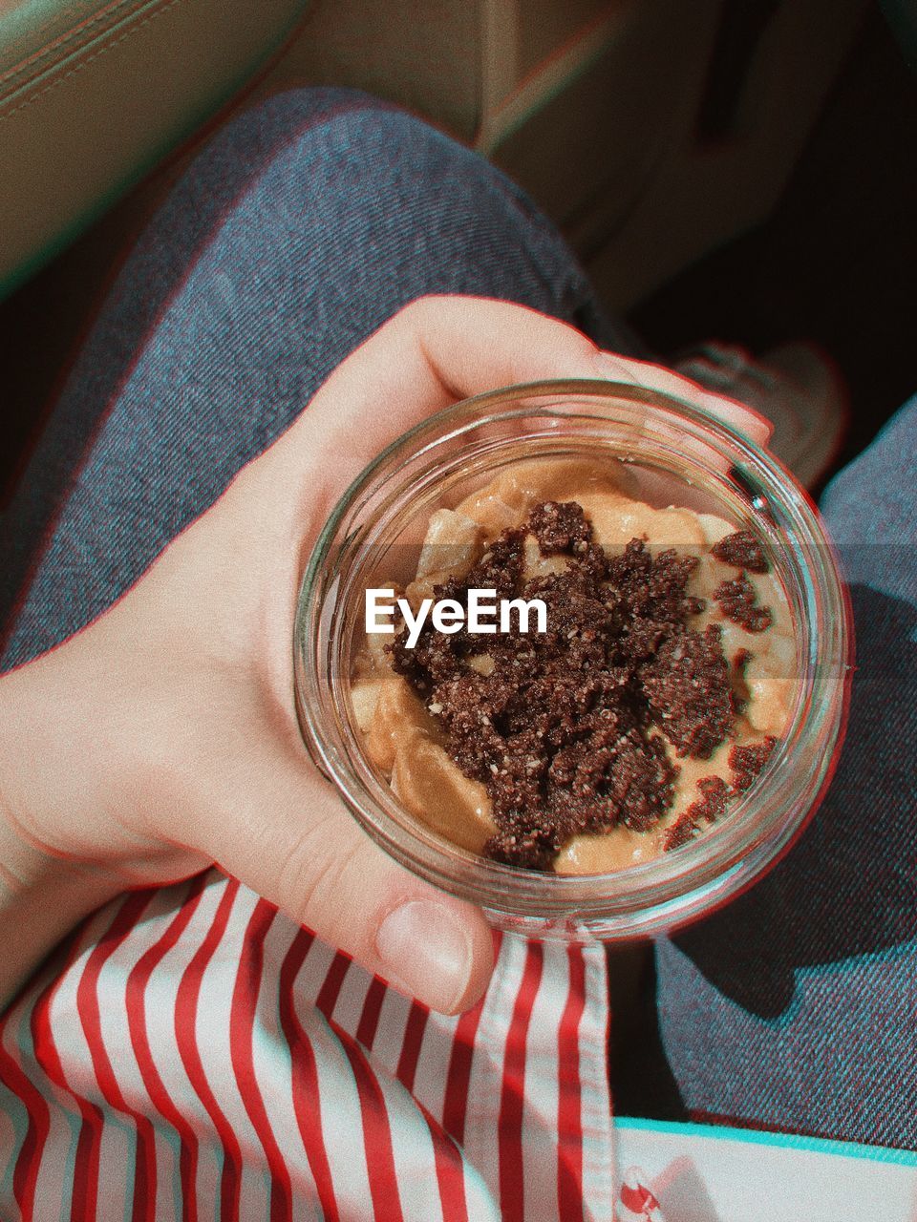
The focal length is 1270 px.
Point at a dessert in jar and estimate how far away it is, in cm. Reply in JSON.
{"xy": [585, 682], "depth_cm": 19.7}
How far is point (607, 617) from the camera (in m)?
0.201
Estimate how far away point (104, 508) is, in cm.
27.3
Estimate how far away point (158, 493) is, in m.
0.272
